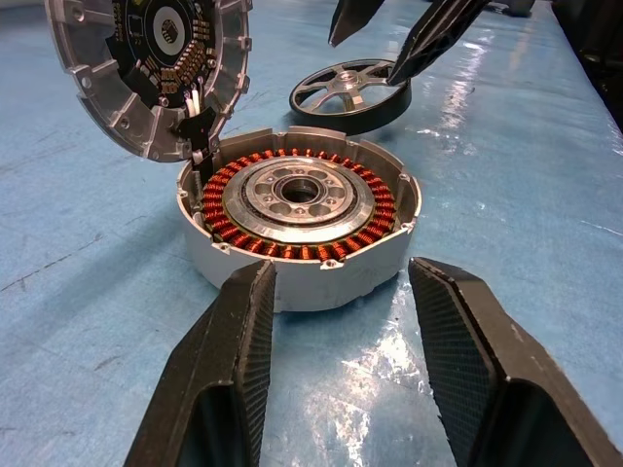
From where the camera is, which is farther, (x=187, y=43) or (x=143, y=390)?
(x=187, y=43)

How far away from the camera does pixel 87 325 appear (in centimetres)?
13.1

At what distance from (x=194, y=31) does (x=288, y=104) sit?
0.524 feet

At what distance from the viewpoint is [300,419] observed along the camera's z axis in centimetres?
11.0

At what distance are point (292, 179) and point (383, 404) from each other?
0.091 meters

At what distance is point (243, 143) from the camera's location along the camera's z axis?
0.575 feet

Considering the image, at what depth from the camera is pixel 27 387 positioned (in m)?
0.113

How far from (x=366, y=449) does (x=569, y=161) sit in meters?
0.242

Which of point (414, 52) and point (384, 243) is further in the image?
point (414, 52)

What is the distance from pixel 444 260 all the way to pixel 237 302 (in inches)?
4.47

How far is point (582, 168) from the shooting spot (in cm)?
24.6

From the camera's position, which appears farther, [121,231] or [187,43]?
[121,231]

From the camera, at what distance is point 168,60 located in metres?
0.136

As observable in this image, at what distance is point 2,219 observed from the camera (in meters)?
0.172

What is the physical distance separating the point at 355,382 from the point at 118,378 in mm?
74

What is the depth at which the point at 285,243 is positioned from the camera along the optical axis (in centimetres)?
13.2

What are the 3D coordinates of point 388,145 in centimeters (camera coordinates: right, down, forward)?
(5.1, -6.1, 25.3)

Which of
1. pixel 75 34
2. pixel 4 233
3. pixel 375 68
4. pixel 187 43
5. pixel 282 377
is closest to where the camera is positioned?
pixel 75 34

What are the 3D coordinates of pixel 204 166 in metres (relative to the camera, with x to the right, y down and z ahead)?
(-0.045, -0.029, 0.160)

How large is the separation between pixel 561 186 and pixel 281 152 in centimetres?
16.9

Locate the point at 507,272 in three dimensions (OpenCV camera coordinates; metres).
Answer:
(0.084, 0.015, 0.164)

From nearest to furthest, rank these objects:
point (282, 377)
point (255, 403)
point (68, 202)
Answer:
point (255, 403) < point (282, 377) < point (68, 202)

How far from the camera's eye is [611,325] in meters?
0.146
